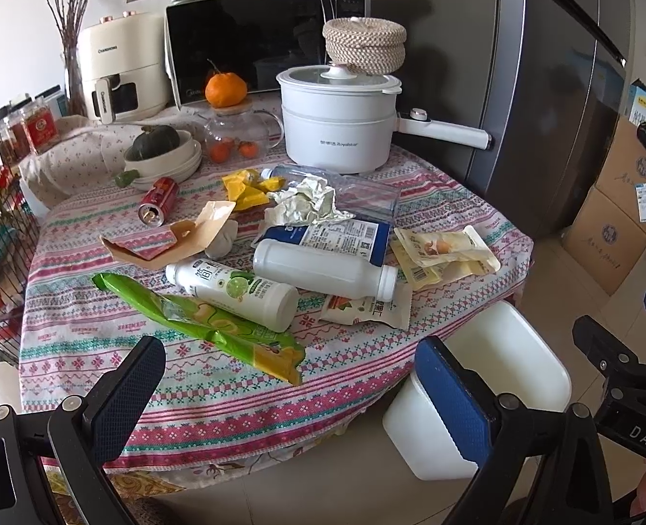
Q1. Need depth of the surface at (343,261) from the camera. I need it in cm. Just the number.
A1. 33.1

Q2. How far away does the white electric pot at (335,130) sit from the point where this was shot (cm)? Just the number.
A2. 47.7

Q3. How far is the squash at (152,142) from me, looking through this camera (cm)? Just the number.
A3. 47.7

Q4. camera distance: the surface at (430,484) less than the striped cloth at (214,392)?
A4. no

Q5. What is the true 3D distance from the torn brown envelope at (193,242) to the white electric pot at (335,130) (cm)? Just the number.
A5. 29.7

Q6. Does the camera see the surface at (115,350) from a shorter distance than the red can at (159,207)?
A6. yes

